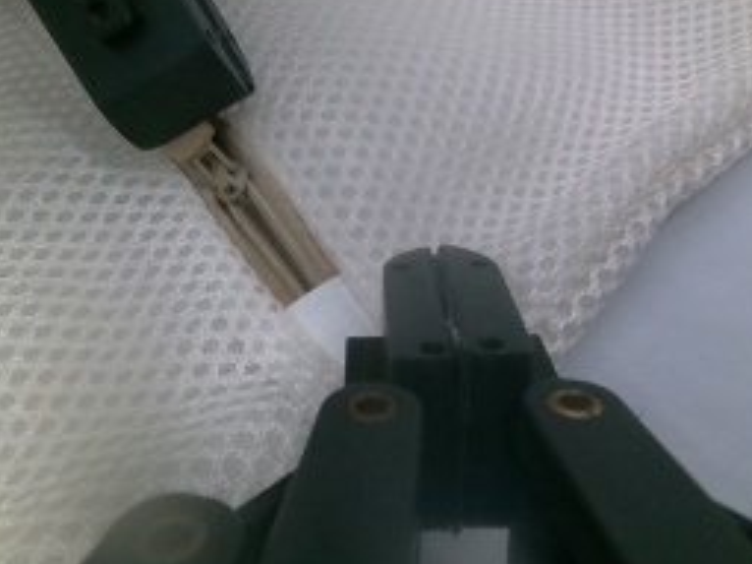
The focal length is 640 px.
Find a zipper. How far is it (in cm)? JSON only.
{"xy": [252, 211], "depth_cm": 10.4}
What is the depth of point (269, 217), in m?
0.104
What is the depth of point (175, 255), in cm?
9.9
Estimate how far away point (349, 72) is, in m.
0.131
